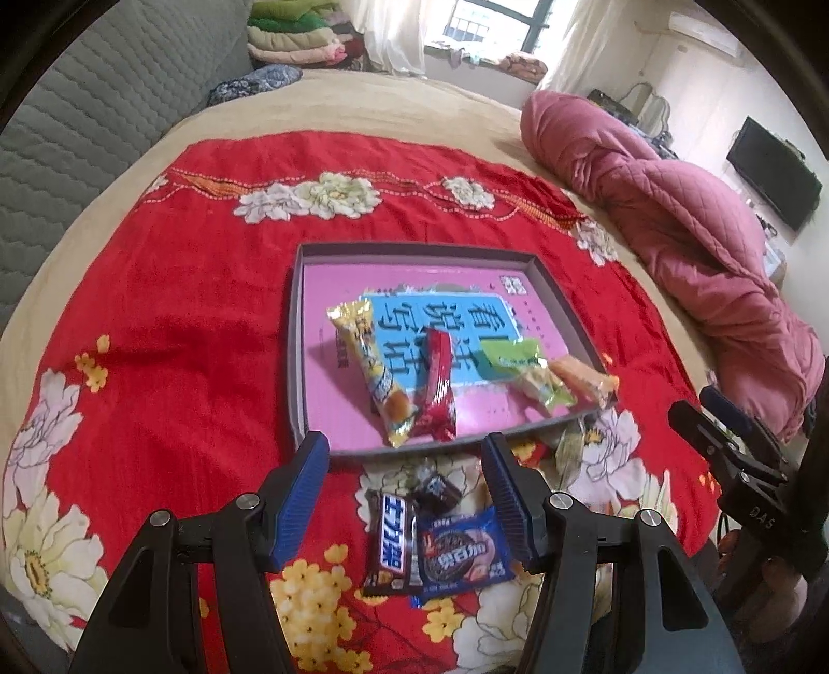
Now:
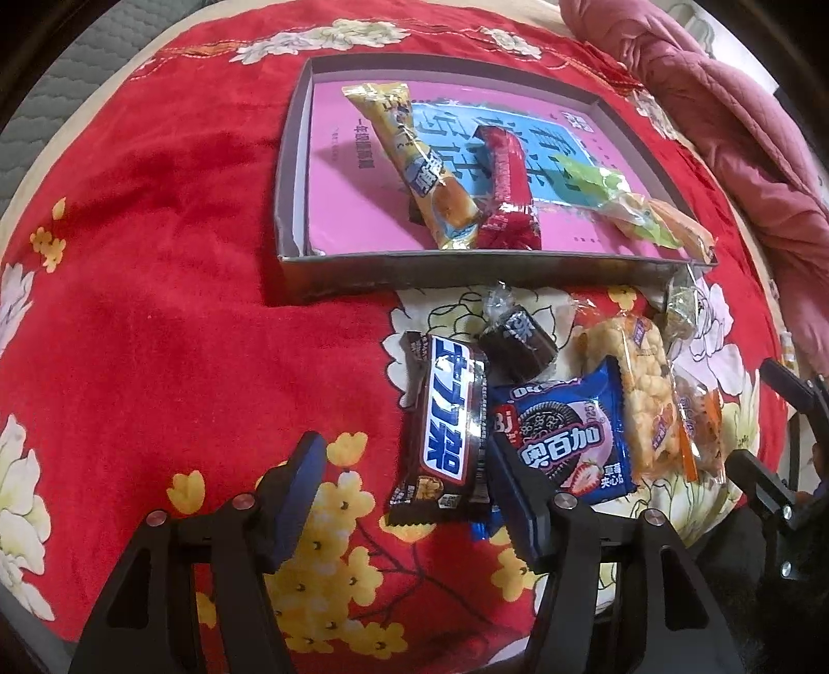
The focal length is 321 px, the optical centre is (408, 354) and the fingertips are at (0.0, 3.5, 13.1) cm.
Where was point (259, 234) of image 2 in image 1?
[274, 416]
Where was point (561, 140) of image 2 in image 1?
[494, 314]
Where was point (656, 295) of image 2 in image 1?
[556, 440]
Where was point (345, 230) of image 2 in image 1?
[330, 422]
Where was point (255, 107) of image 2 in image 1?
[260, 289]
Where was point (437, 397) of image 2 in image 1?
[386, 528]
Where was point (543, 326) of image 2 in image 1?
[454, 482]
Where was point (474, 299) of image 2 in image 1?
[410, 467]
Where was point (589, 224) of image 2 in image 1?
[503, 395]
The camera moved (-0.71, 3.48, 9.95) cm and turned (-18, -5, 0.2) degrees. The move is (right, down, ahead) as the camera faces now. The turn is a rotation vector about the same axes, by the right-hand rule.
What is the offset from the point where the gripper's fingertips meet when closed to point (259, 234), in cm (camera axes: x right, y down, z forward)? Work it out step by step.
Same point in image 1: (274, 416)
Lens distortion: too large to triangulate
Estimated depth ≈ 14.1 cm
Right of the camera ≈ -7.5 cm
Down from the camera ≈ -6.1 cm
From the fingertips = (right, down, depth) − fingertips = (-7.5, -6.1, 14.1) − (0.0, 3.5, 13.1) = (-7.5, -9.6, 1.0) cm
Between the fingers? no
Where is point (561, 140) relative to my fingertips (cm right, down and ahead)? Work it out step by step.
Same point in image 1: (494, 314)
Lens distortion: too large to triangulate
Estimated depth ≈ 20.4 cm
Right of the camera ≈ 13.1 cm
Down from the camera ≈ -18.2 cm
From the fingertips = (right, down, depth) − fingertips = (13.1, -18.2, 20.4) − (0.0, 3.5, 13.1) = (13.1, -21.7, 7.3) cm
Between the fingers? no
